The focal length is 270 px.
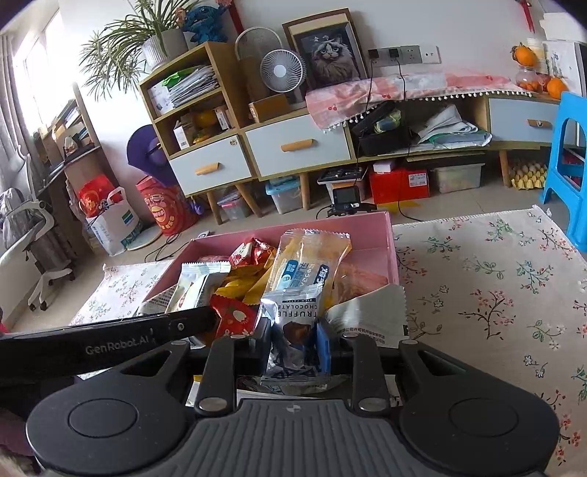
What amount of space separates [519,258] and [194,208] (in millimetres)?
1314

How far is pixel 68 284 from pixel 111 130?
1.096 m

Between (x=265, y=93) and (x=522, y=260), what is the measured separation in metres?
1.047

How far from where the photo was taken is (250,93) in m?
0.940

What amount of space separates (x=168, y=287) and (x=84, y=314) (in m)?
0.264

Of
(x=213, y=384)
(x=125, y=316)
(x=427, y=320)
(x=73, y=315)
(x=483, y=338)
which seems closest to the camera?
(x=213, y=384)

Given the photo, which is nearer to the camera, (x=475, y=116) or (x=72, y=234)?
(x=475, y=116)

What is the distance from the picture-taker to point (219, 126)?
3.545 ft

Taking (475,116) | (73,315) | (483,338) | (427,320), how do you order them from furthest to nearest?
(73,315), (475,116), (427,320), (483,338)

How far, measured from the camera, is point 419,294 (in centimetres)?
22.4

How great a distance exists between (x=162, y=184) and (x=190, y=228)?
0.279 meters

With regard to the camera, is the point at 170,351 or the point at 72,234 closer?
the point at 170,351

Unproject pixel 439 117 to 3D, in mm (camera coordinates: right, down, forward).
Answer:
(515, -506, 777)

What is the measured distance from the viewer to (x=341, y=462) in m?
0.038

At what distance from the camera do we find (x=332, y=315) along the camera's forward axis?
152 millimetres

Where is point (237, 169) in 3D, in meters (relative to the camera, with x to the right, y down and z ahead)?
(-0.228, -0.358, 1.029)

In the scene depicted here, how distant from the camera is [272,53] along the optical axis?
32.05 inches

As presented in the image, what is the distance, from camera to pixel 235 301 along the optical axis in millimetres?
198

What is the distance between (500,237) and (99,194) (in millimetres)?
1757

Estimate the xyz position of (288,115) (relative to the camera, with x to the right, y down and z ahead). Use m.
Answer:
(-0.022, -0.506, 0.865)

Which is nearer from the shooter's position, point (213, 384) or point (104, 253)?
point (213, 384)

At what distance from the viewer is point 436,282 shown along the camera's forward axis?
0.746ft

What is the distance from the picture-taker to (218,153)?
0.999 m
